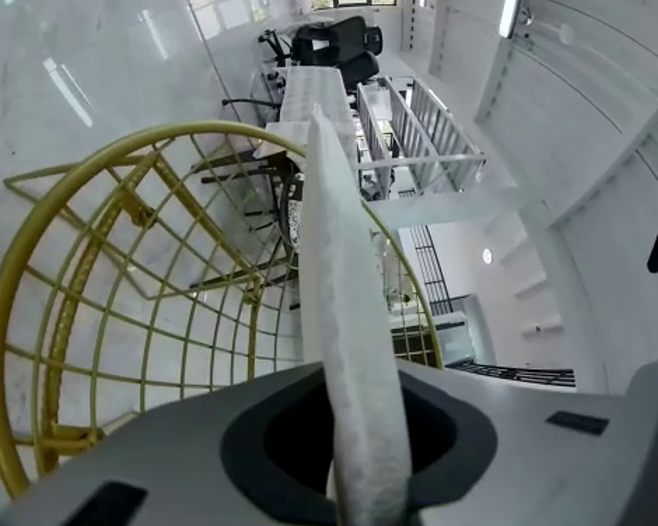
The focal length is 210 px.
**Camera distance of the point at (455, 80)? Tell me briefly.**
Maybe 2.18m.

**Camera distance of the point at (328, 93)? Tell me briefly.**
Maybe 0.60m.

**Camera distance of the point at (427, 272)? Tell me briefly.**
Maybe 6.86m.

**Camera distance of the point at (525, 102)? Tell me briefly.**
Maybe 1.23m.

